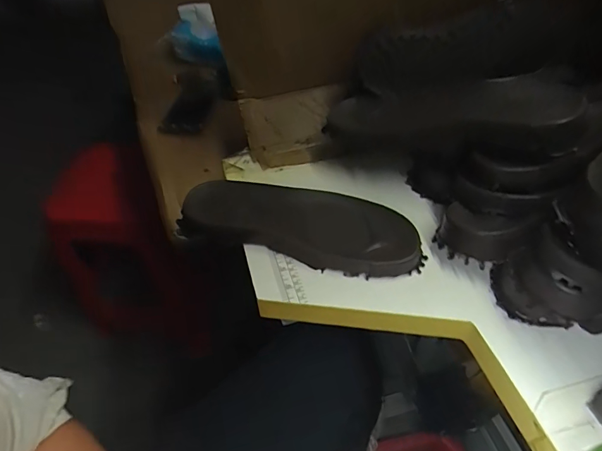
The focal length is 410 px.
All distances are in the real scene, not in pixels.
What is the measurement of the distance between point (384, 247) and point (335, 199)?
9.5 centimetres

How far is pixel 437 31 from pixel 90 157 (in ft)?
4.214

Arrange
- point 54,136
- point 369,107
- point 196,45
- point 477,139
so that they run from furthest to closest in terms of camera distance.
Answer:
point 54,136
point 196,45
point 369,107
point 477,139

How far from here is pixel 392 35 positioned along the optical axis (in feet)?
1.784

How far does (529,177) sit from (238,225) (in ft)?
1.072

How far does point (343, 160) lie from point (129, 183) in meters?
1.186

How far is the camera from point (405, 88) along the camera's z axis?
1.929 feet

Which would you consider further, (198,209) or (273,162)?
(273,162)

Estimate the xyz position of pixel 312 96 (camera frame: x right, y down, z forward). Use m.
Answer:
(0.017, -0.202, 0.648)

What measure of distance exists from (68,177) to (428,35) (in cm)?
143.5

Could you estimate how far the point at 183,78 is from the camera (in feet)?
3.029

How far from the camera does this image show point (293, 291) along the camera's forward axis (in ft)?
1.506

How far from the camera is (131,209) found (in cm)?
169.2

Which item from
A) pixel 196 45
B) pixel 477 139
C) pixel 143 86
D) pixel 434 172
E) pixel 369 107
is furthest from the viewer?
pixel 143 86

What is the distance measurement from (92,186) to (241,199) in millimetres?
1273

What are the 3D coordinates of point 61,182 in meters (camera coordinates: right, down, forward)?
(-0.902, -0.163, 1.559)

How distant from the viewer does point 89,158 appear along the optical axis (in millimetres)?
1445

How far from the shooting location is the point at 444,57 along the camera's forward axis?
0.569 meters

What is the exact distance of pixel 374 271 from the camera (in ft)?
1.503

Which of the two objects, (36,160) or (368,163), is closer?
(368,163)

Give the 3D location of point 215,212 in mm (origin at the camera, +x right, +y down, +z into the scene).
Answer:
(-105, -16, 505)

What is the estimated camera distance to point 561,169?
42.9 cm

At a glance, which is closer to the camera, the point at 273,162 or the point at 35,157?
the point at 273,162
